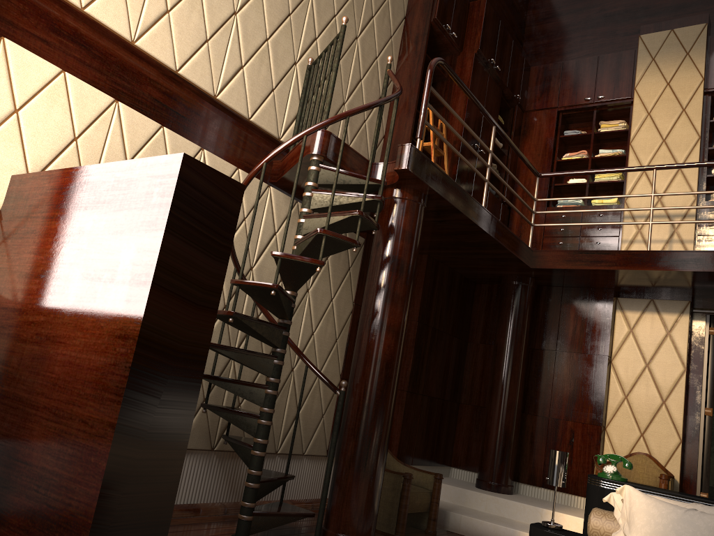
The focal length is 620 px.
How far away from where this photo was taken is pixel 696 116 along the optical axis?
5.67 metres

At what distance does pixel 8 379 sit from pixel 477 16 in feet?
16.9

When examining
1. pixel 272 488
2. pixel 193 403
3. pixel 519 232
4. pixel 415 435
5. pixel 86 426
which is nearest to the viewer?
pixel 86 426

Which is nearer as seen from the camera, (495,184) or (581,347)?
(581,347)

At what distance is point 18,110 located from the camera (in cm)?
287

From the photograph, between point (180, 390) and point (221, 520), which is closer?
point (180, 390)

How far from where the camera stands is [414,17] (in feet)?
18.2

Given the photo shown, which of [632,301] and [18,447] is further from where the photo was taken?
[632,301]

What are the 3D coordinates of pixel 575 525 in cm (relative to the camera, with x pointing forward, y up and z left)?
(463, -193, -164)

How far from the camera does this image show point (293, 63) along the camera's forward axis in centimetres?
439

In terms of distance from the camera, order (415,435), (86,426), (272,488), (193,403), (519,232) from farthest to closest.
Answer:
1. (519,232)
2. (415,435)
3. (272,488)
4. (193,403)
5. (86,426)

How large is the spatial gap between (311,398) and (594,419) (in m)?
2.54

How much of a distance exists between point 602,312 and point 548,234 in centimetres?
102

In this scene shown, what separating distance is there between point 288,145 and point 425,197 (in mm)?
1093

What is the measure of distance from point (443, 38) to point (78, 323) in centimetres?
450

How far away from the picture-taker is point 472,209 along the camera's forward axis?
4.40m

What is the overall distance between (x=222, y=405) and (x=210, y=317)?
185 centimetres

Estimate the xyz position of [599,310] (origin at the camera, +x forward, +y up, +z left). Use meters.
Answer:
(5.59, -0.39, -2.20)

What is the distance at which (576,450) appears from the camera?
5.38 metres

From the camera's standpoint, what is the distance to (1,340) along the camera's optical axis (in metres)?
2.48

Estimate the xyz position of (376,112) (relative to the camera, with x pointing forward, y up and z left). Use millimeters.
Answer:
(5244, 1322, -163)

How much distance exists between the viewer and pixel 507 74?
20.7 feet

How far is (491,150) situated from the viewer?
4.76m
